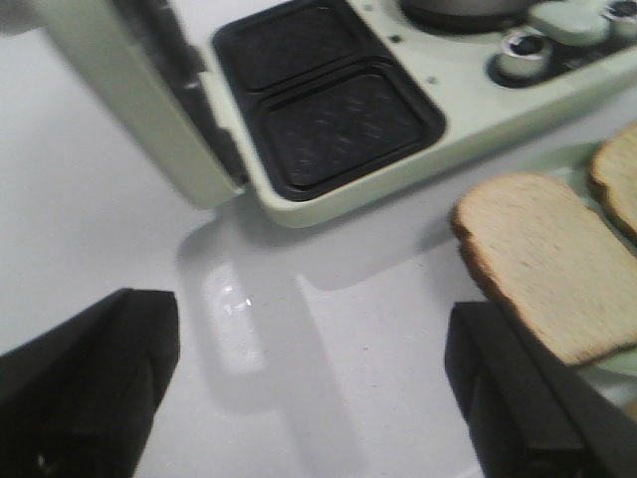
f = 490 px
- How much distance separates the camera from the surface at [318, 381] (mm)?
- About 327 mm from the camera.
- More than 400 mm between the camera and the surface at [446, 386]? Answer yes or no.
- no
- Measure the surface at [426, 348] to the surface at [275, 56], straight line. In mm, please.
- Around 288 mm.
- Which of the surface at [421, 277] and the surface at [222, 226] is at the front, depth-wise?
- That would be the surface at [421, 277].
- The surface at [426, 348] and the surface at [98, 217]: which is further from the camera?
- It's the surface at [98, 217].
- Is the surface at [275, 56] nearer than 180 mm to the camera or not? Answer yes or no.
- no
- Determine the distance from the surface at [318, 381] to the surface at [421, 277]. In mm, please.
- Roughly 104 mm.
- Please compute the straight-line distance between the surface at [446, 386] and the surface at [98, 217]. In mm, please.
- Best guess: 334 mm.
